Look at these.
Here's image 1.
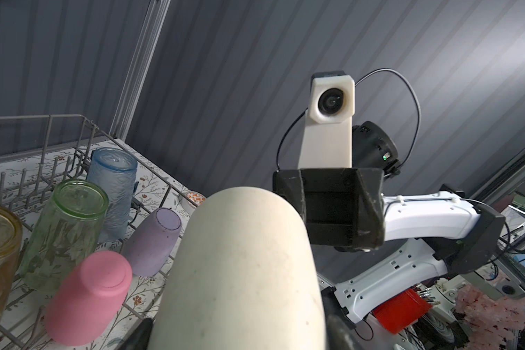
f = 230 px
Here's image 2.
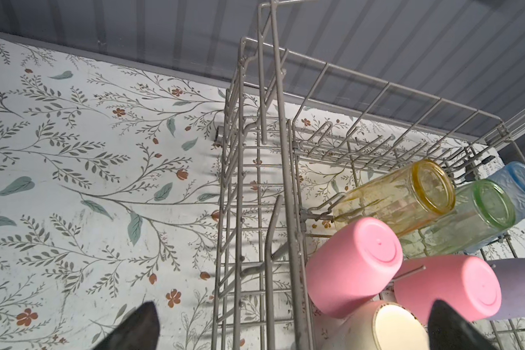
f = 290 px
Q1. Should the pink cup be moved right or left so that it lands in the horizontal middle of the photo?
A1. Left.

